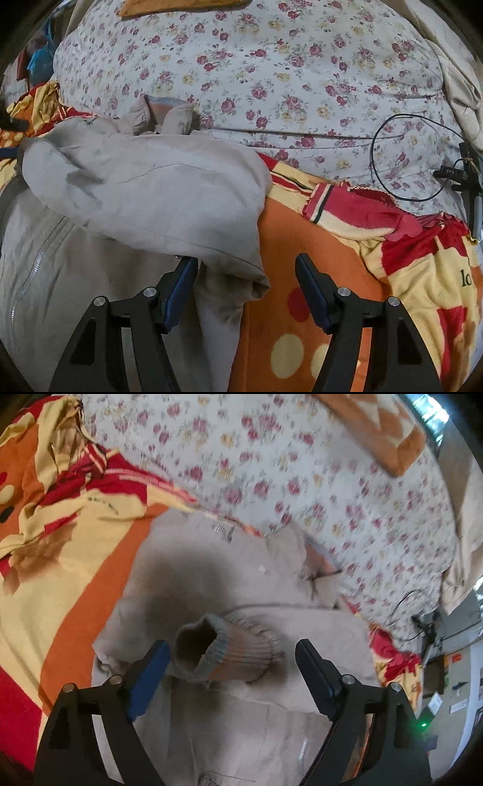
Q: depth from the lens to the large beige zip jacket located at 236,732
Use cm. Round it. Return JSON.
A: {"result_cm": 14}
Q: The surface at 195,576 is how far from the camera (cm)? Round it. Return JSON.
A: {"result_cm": 17}
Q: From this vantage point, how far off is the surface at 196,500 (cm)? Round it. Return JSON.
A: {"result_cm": 28}
